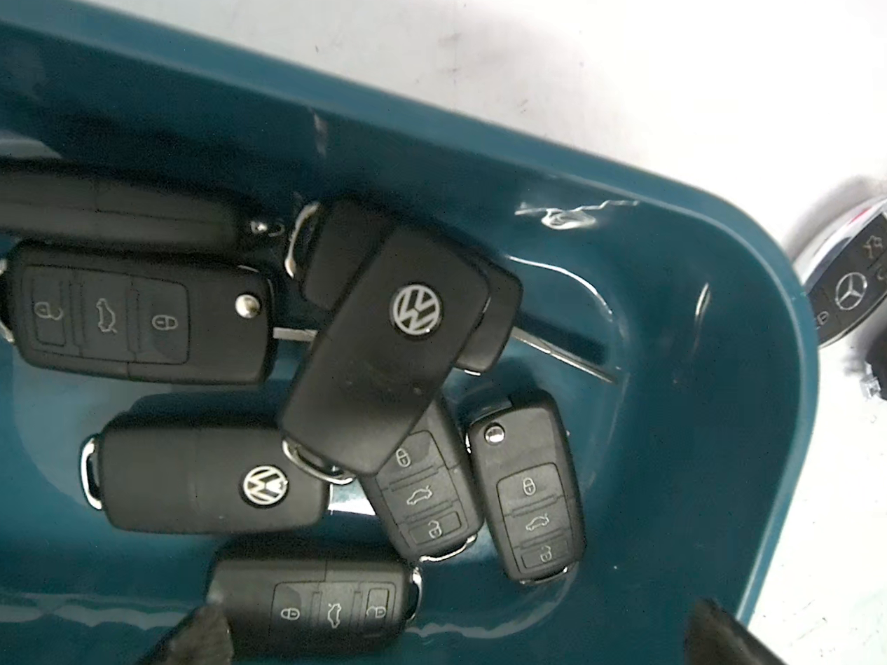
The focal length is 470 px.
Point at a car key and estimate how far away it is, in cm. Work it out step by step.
Position in the image: (516, 439)
Edge pixels: (482, 500), (576, 479)
Apparent size = sqrt((576 - 482)^2 + (500 - 479)^2) = 96 px
Physical size ≈ 3.1 cm
Distance from the camera = focal length * physical size / apparent size = 470 * 3.1 / 96 = 15.2 cm
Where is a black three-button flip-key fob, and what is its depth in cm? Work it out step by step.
Position in the image: (174, 478)
Edge pixels: (80, 468), (329, 489)
Apparent size = sqrt((329 - 80)^2 + (489 - 468)^2) = 250 px
Physical size ≈ 6.9 cm
Distance from the camera = focal length * physical size / apparent size = 470 * 6.9 / 250 = 13.0 cm
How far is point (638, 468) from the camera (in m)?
0.161
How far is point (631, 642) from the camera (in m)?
0.151
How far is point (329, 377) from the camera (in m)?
0.115
